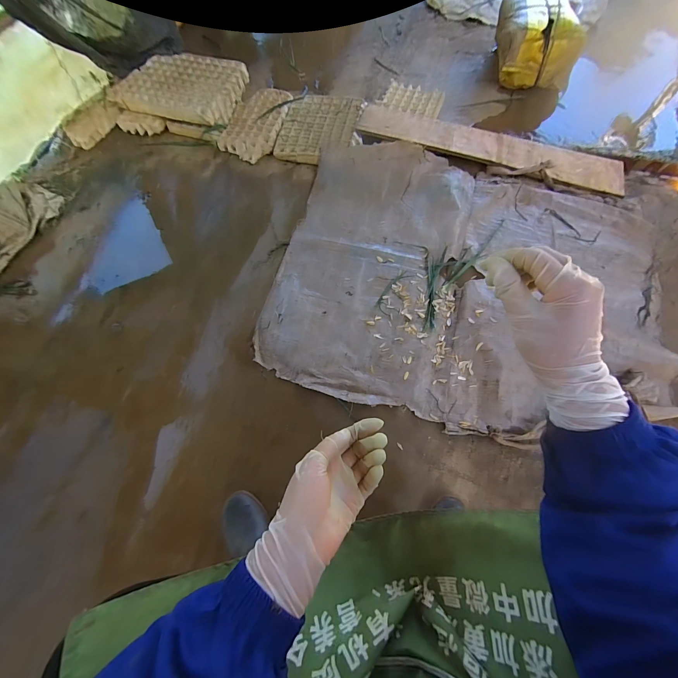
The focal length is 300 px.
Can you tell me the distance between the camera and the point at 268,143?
105.8 cm

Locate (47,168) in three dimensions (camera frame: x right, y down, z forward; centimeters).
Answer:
(-101.7, -59.5, 104.5)

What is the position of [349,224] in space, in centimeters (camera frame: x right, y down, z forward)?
(3.3, -37.1, 97.3)

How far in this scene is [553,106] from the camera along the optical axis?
117.9 centimetres

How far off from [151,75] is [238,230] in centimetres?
64.2

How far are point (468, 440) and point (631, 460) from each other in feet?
1.725

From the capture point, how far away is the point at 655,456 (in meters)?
0.210

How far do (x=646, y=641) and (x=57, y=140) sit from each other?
1775mm

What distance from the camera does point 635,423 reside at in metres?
0.222

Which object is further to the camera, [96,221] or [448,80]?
[448,80]

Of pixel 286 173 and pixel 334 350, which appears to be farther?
pixel 286 173

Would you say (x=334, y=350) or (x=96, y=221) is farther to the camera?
(x=96, y=221)

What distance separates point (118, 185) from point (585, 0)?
2.247 meters

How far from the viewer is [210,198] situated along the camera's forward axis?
110.7 centimetres

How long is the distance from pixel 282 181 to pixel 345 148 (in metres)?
0.247

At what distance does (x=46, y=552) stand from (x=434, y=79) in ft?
7.306

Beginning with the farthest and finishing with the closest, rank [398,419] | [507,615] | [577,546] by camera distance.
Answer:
[398,419] > [507,615] > [577,546]

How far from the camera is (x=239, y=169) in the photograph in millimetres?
1077

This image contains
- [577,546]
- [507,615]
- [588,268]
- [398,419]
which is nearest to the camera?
[577,546]

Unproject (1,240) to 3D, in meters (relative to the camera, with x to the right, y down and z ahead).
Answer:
(-1.002, -0.294, 0.890)

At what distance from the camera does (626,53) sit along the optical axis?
1.319 m

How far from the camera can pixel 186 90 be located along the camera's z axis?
3.522 feet

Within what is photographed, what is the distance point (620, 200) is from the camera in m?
0.965
